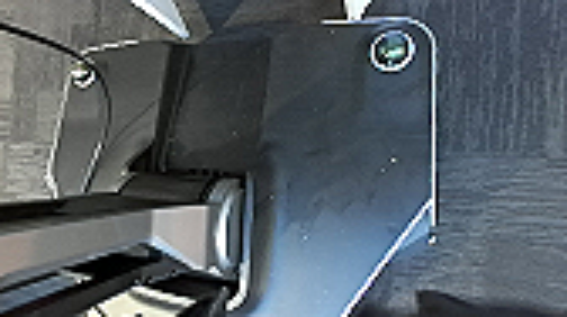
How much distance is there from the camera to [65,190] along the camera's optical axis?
55.2 centimetres

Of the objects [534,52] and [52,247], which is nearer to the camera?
[52,247]

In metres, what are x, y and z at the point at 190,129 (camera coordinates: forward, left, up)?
(0.527, 0.152, 0.056)

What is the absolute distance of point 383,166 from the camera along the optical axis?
0.397 meters

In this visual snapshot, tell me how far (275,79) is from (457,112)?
1.414ft

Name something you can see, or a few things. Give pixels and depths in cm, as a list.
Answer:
- rounded pale metal collar (227,220): 36.8 cm

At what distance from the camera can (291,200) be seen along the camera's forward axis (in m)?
0.425

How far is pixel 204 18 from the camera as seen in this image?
2.673 ft

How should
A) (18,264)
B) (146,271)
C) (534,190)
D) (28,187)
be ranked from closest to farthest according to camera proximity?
(18,264) → (146,271) → (534,190) → (28,187)

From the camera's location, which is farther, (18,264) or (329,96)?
(329,96)

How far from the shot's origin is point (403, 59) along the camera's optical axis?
1.311ft

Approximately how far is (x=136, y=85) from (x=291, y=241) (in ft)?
1.300

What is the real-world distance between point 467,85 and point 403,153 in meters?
0.374

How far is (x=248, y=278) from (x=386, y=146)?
0.262 metres

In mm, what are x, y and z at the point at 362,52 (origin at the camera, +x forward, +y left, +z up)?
(426, -126, 158)

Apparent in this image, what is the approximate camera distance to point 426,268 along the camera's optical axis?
63.8cm

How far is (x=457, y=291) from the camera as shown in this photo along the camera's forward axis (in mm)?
616

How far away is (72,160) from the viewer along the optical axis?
0.558 meters
